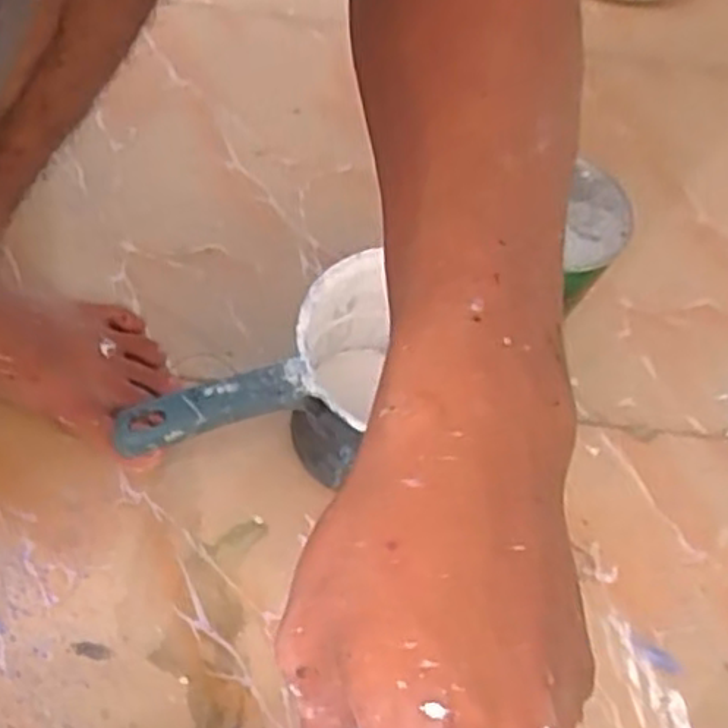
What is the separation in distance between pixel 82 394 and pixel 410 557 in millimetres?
406

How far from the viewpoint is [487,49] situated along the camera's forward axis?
12.34 inches

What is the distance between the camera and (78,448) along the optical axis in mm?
590

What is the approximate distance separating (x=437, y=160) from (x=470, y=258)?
4.3 cm

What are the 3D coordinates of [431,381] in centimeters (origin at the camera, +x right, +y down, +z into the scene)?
(1.7, 0.7, 25.3)

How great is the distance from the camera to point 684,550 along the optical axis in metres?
0.667

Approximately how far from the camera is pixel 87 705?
491mm

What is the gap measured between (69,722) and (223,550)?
0.155 metres

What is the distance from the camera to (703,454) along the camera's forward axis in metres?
0.734

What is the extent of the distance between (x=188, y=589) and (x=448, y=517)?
35.8 cm

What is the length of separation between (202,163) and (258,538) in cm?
34.4

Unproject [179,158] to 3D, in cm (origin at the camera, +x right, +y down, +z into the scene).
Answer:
(-16.1, -16.9, 76.1)

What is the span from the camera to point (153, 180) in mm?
741

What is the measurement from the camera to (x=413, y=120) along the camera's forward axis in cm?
31.9

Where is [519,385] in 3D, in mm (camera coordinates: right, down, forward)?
(41, 8, 261)

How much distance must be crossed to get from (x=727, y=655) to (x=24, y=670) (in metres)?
0.474

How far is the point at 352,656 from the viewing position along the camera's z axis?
9.10 inches

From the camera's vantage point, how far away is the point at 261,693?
531 millimetres
